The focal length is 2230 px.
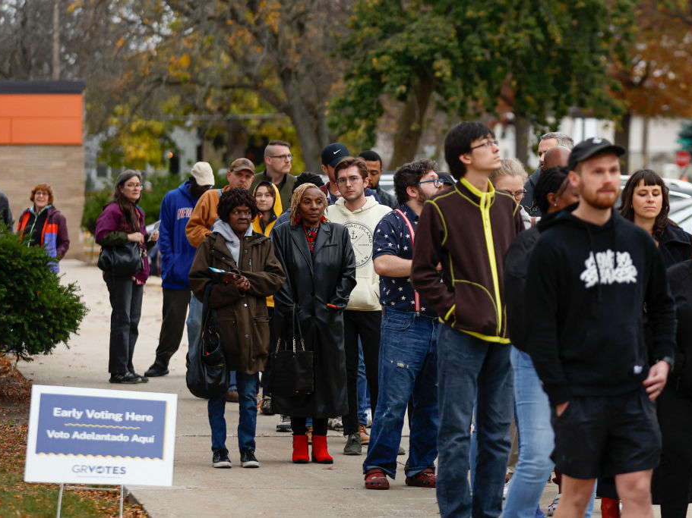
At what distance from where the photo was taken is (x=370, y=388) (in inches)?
633

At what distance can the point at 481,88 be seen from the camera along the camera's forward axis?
2133 inches

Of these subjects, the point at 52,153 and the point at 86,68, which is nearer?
the point at 52,153

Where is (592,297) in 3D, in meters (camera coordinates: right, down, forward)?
(0.94, 0.15, 8.55)

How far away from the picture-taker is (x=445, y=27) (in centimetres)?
5308

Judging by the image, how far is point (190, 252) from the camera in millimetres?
21115

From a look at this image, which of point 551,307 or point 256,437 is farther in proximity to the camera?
point 256,437

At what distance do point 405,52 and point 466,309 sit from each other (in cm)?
4292

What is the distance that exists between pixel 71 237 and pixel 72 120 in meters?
2.95

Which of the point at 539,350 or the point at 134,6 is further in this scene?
the point at 134,6

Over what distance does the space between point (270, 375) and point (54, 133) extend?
40.9 meters

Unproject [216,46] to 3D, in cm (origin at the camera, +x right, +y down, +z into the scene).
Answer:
(-320, -528, 5538)

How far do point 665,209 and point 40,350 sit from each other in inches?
289

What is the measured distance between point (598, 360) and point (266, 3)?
1852 inches

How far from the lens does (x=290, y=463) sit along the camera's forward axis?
15.1m

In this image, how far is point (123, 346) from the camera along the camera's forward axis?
20876 millimetres

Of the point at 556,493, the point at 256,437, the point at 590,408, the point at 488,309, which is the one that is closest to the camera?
the point at 590,408

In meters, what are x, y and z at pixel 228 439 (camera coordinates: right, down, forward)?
(-0.88, 1.36, 16.73)

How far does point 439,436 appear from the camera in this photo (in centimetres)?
1086

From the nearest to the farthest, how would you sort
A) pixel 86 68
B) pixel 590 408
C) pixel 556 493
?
pixel 590 408
pixel 556 493
pixel 86 68

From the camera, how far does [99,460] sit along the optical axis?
10632mm

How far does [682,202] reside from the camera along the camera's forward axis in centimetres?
2490

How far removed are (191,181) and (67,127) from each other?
34369 mm
